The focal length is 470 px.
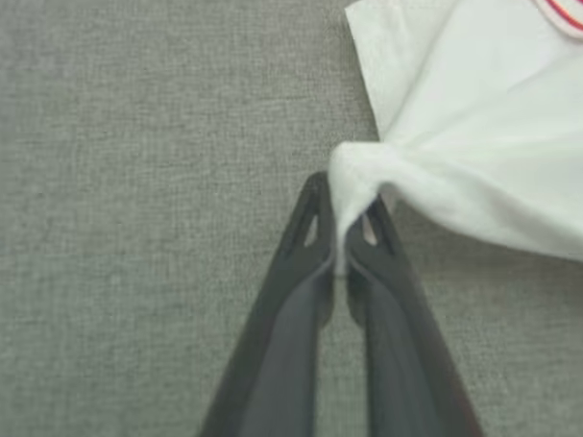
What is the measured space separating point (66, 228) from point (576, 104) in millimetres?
152

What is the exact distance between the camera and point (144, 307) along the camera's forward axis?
127mm

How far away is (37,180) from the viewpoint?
13.6 centimetres

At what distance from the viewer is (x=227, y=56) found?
5.89 inches

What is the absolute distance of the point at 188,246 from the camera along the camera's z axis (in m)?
0.131

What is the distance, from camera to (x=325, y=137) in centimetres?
14.1

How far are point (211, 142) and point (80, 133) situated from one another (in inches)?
1.53

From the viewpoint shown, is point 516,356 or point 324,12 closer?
point 516,356

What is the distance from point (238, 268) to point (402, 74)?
8.0 centimetres

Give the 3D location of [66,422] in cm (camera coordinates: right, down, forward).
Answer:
(-5.3, 4.8, 12.0)

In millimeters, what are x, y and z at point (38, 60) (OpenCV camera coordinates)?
(-80, -50, 148)

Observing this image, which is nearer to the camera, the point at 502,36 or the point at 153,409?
the point at 153,409

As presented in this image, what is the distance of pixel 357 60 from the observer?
0.151 m

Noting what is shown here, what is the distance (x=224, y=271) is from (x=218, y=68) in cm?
6.5

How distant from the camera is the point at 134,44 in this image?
15.0cm

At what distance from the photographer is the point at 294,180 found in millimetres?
137

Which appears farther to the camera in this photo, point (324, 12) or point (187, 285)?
point (324, 12)

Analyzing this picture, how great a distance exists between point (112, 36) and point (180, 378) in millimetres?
108

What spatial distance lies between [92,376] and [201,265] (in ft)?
0.119

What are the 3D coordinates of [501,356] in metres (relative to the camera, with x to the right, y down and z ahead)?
(0.055, 0.036, 0.124)

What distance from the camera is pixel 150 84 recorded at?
0.146 metres
